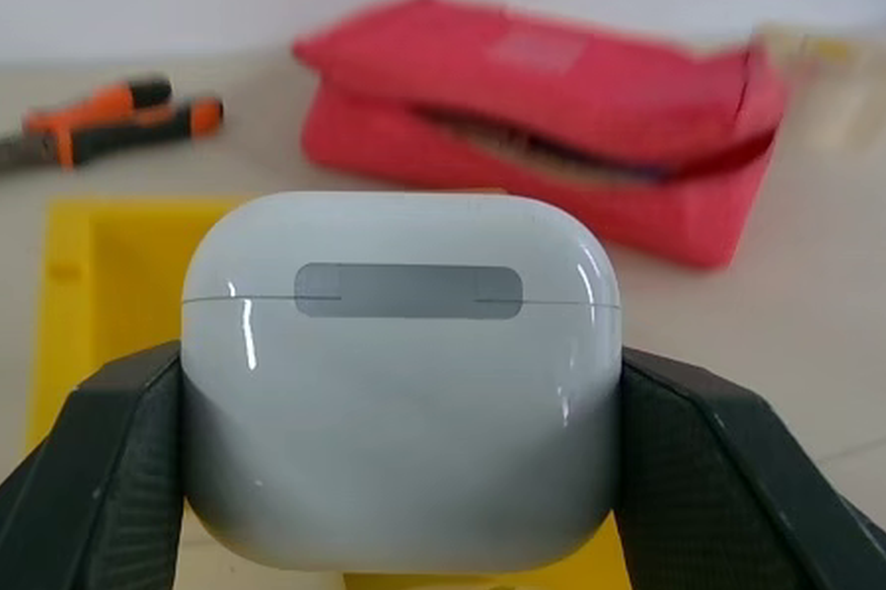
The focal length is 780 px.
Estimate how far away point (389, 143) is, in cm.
40.2
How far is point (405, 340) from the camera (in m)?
0.086
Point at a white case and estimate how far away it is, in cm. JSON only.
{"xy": [405, 356], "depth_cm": 8.6}
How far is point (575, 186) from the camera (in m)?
0.365
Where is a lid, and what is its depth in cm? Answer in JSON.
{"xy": [338, 253], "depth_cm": 8.9}
